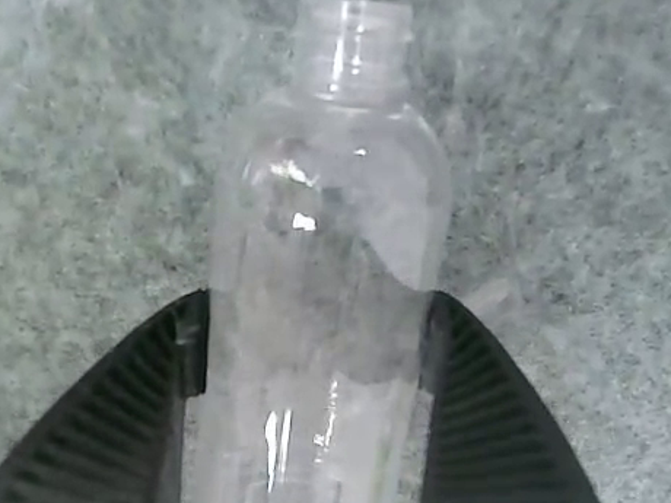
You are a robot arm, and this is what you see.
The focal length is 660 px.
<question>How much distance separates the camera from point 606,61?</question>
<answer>That's 5.1 inches.</answer>
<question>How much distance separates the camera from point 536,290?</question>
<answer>That's 5.9 inches.</answer>
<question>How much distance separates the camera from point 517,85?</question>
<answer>That's 5.1 inches.</answer>
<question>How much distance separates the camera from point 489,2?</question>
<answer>That's 4.8 inches.</answer>
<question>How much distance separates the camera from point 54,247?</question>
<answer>That's 5.4 inches.</answer>
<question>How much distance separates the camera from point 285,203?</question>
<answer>That's 4.9 inches.</answer>
